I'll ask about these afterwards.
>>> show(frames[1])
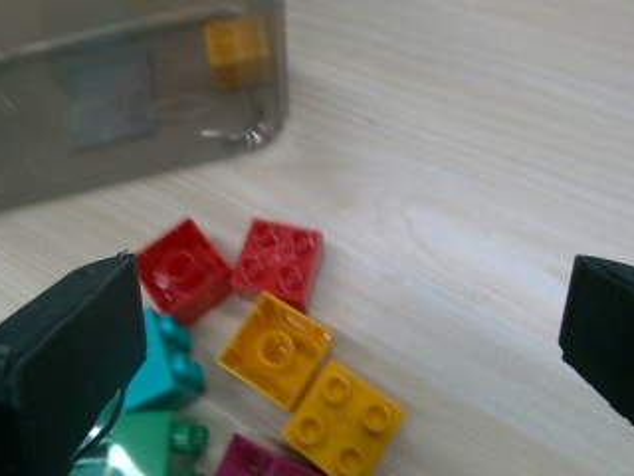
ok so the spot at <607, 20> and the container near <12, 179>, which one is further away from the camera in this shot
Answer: The spot at <607, 20>
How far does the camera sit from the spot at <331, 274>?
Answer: 7.6 inches
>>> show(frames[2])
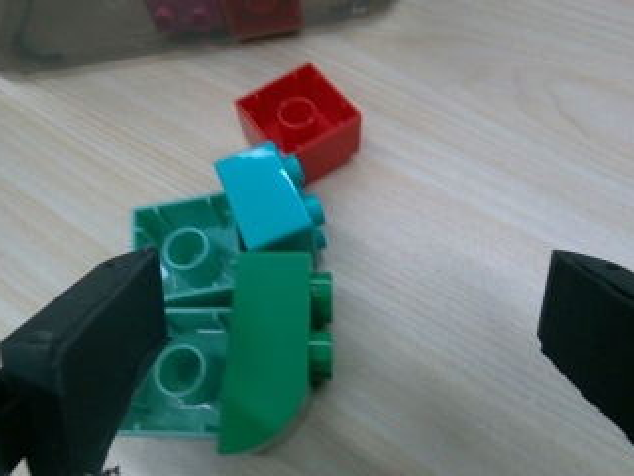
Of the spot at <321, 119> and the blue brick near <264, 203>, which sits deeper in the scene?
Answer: The spot at <321, 119>
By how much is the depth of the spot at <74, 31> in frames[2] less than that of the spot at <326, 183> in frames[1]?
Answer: 1.8 inches
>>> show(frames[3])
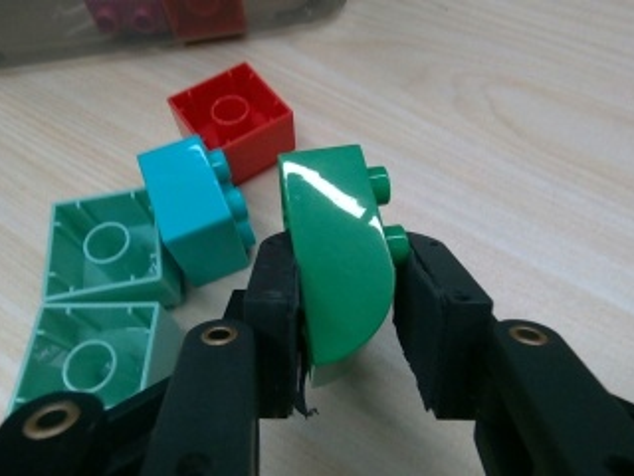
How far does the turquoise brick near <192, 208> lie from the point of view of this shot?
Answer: 4.5 inches
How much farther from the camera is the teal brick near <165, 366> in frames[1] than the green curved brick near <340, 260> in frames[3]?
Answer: 2.5 inches
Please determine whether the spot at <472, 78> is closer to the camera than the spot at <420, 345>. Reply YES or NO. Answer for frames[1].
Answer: NO
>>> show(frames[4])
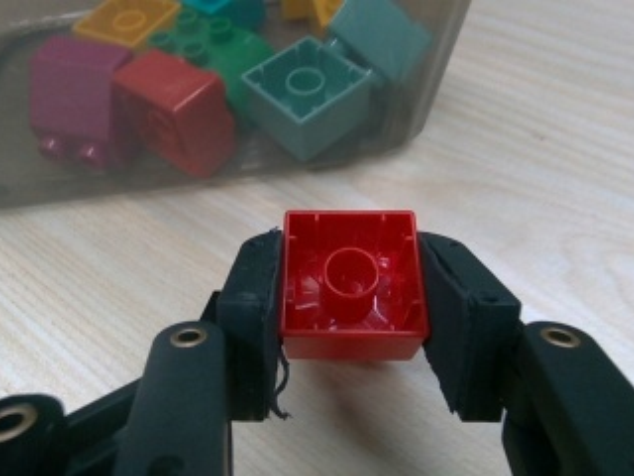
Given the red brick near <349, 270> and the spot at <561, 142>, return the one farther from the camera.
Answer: The spot at <561, 142>
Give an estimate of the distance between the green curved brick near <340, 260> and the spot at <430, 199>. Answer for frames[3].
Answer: 3.1 inches
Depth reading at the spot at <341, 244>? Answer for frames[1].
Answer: 7.9 inches
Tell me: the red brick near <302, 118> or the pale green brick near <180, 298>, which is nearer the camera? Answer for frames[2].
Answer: The pale green brick
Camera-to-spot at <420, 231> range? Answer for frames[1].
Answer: 7.9 inches
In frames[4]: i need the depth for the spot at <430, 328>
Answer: 3.3 inches
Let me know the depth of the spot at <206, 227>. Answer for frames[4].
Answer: 5.9 inches
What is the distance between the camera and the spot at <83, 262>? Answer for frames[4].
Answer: 5.6 inches
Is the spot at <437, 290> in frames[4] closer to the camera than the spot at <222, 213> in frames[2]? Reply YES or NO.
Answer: YES
